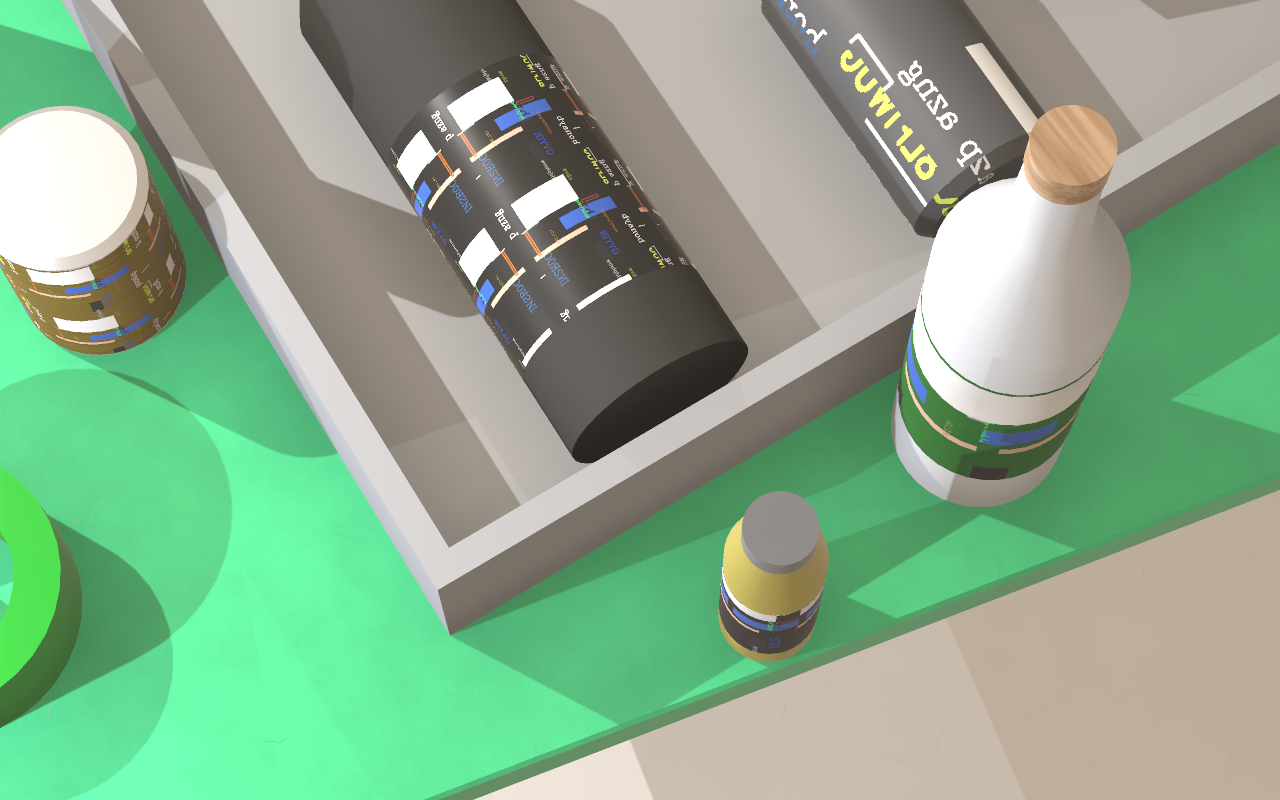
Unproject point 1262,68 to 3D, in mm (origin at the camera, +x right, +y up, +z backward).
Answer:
(285, 152, -1307)

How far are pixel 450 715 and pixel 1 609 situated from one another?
0.200 meters

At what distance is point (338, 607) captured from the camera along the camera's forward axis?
4.031 ft

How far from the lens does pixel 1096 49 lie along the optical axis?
4.299 feet

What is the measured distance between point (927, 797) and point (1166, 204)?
866 millimetres

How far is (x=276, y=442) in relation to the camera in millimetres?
1253

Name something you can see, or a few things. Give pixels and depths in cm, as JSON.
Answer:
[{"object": "bottle", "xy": [772, 578], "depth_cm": 111.7}]

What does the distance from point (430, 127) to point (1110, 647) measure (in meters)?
1.029

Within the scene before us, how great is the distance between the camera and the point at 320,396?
118.0 centimetres

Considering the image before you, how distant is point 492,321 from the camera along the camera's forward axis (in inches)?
47.71

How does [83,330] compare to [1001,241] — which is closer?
[1001,241]

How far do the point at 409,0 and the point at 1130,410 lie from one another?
362 mm

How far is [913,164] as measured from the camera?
1.225m

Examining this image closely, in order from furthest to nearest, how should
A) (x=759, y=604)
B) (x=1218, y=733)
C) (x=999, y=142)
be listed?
(x=1218, y=733) → (x=999, y=142) → (x=759, y=604)

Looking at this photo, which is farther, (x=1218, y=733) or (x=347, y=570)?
(x=1218, y=733)

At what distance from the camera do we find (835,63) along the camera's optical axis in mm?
1243

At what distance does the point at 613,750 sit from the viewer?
6.792 feet

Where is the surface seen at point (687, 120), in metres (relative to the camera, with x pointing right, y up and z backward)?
(0.022, 0.127, -1.299)
